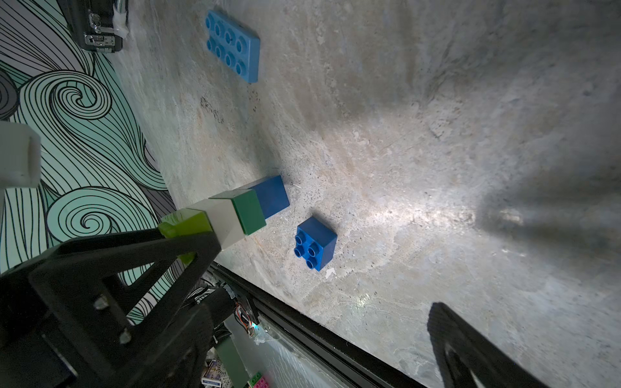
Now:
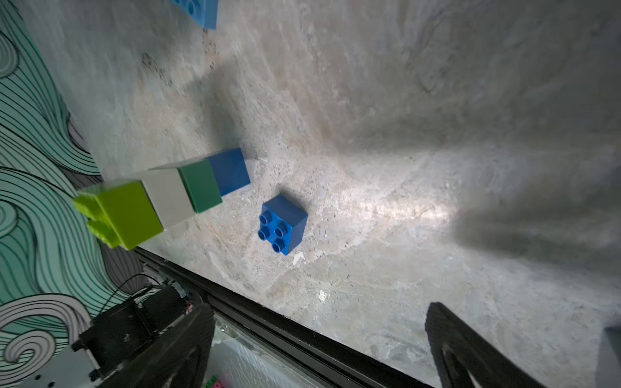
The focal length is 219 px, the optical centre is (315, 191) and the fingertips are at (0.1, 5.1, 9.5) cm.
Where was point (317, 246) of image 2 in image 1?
[347, 263]
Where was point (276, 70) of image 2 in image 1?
[306, 114]
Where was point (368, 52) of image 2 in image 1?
[383, 103]
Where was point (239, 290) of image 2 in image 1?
[280, 296]
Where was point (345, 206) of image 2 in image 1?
[370, 231]
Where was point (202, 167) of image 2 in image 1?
[250, 196]
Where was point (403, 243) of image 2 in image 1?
[424, 268]
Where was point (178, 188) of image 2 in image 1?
[231, 216]
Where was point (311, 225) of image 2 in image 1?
[340, 245]
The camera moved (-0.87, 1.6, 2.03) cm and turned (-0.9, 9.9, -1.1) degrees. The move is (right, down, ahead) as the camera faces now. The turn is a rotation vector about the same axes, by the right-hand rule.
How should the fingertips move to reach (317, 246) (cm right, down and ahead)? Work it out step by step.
Same point in image 1: (347, 263)
Lens distortion: small, but non-square pixels can throw off triangulation
Depth ≈ 17.9 cm
Right of the camera ≈ 0.2 cm
Down from the camera ≈ 4.2 cm
Offset = (right, down, depth) − fingertips = (0.2, 4.2, 17.9) − (0.1, 5.1, 9.5) = (0.1, -0.9, 8.4) cm
Between the fingers? no
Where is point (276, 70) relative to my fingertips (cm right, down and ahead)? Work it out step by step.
Same point in image 1: (306, 114)
Lens distortion: small
With the camera's turn undone = (306, 114) rotated by (0.9, -9.9, 1.1) degrees = (269, 108)
Shift in y = 108 − 70 = 38 px
Pixels from centre = 108 − 191 = -83 px
Depth = (focal length × move down − pixels from centre × move ahead) / shift = (219 × 1.6 − (-83) × 2.03) / 38 = (350.4 − (-168.49)) / 38 = 518.89 / 38 = 13.7 cm
Right of the camera ≈ -2.5 cm
Down from the camera ≈ -7.1 cm
Offset = (right, down, depth) − fingertips = (-2.5, -7.1, 13.7) − (0.1, 5.1, 9.5) = (-2.6, -12.2, 4.2) cm
Between the fingers? no
